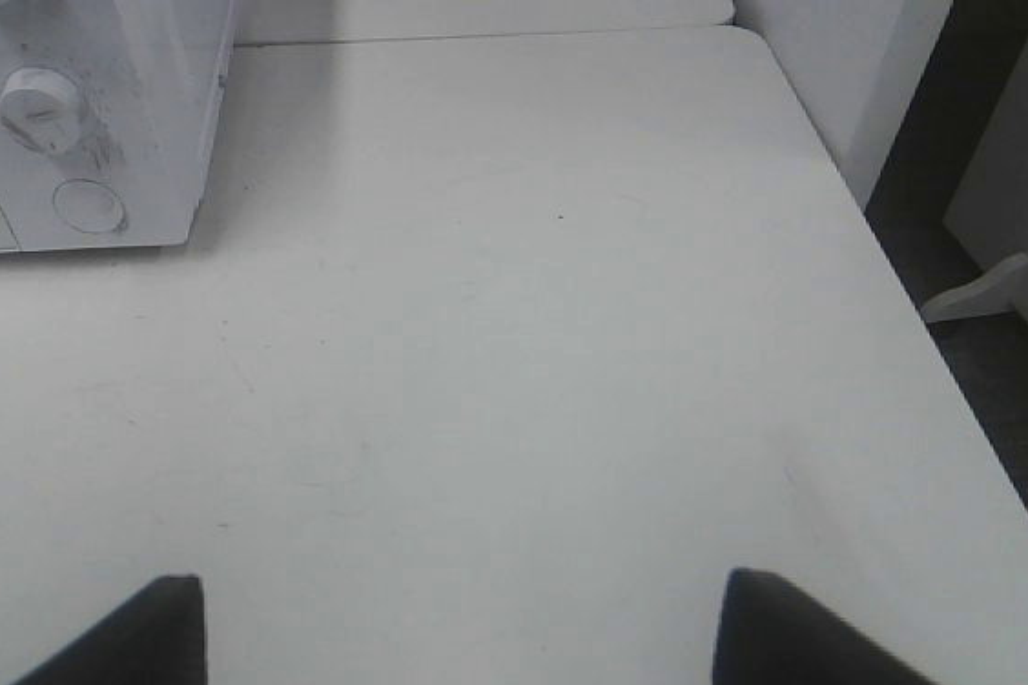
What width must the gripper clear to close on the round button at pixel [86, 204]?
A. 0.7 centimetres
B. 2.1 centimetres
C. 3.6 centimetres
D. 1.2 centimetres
C
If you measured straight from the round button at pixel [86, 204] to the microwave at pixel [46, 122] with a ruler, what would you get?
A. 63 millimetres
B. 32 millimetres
A
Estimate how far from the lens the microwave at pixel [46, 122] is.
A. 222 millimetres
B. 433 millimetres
B
